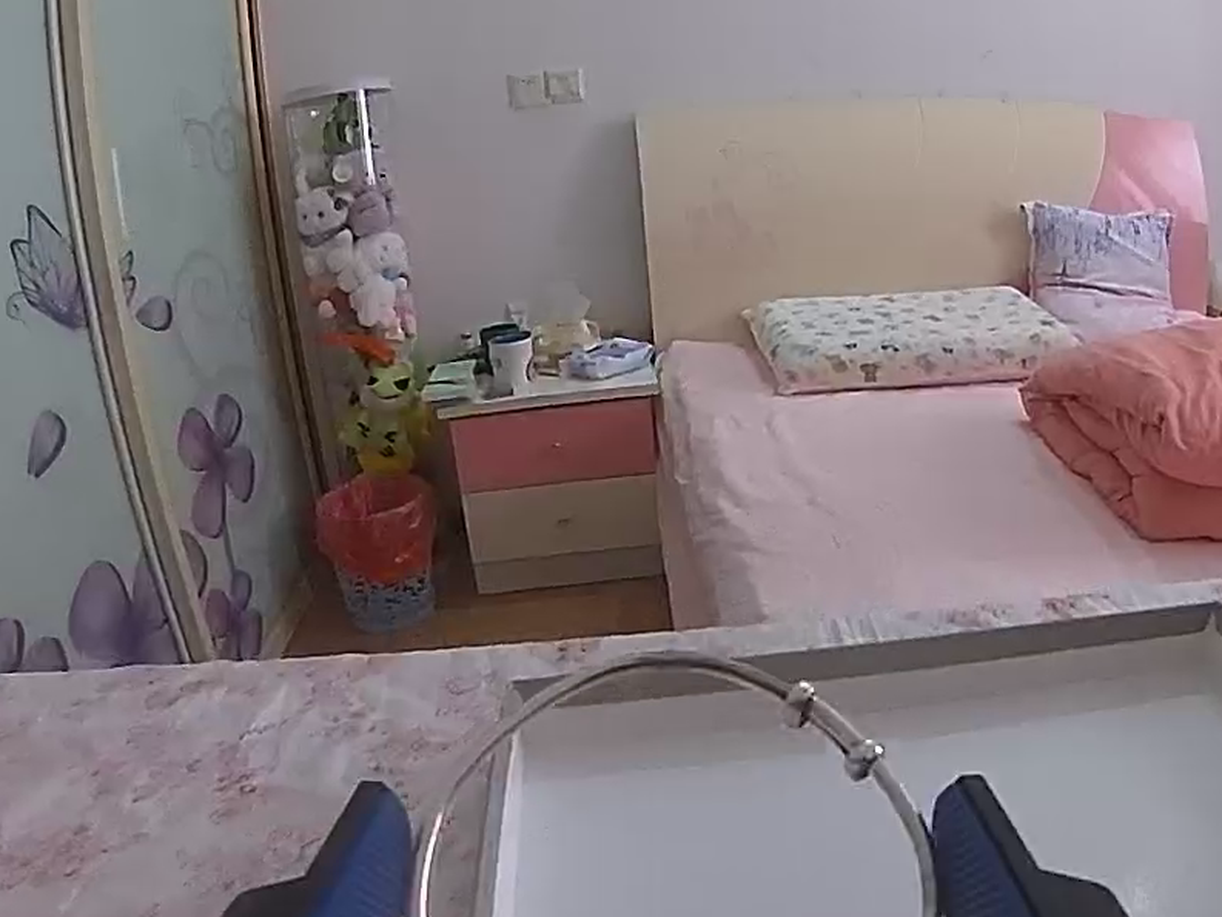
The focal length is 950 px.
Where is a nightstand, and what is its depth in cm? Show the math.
Location: (553, 470)
Opposite edges: (546, 380), (575, 583)
Apparent size = √((575 - 546)² + (583 - 380)²) = 205 px
Real size ≈ 46.2 cm
Depth = focal length · real size / apparent size = 950 · 46.2 / 205 = 214.1 cm
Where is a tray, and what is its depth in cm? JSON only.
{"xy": [691, 908], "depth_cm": 30.5}
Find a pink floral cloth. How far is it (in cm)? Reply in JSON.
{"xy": [40, 833], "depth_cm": 34.4}
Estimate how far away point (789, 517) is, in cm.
134.7
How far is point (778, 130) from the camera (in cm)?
203.7
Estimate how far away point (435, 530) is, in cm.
217.4
